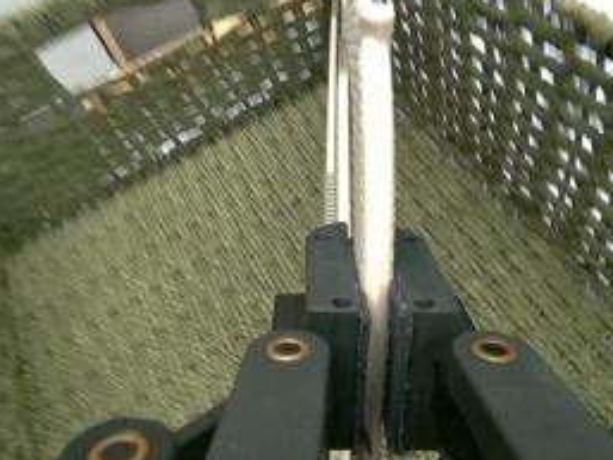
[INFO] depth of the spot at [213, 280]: 0.27 meters
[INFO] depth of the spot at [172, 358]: 0.25 meters
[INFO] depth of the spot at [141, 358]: 0.25 meters
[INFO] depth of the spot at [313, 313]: 0.08 meters
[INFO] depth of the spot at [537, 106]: 0.20 meters
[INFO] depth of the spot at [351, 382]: 0.08 meters
